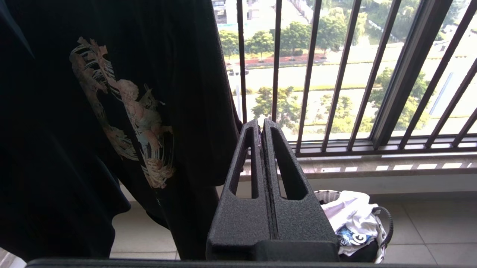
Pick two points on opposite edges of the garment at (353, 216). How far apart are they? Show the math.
True size ≈ 21.2 cm
Edge pixels: (344, 191), (364, 246)
Apparent size = √((364 − 344)² + (246 − 191)²) = 59 px
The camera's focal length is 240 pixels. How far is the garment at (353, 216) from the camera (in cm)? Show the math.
Distance from the camera = focal length × true size / apparent size = 240 × 21.2 / 59 = 86.2 cm
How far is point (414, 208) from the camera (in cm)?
127.1
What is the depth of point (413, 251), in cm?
112.6
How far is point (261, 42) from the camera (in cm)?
86.8
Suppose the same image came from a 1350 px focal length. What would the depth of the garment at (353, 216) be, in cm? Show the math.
Distance from the camera = focal length × true size / apparent size = 1350 × 21.2 / 59 = 485.1 cm
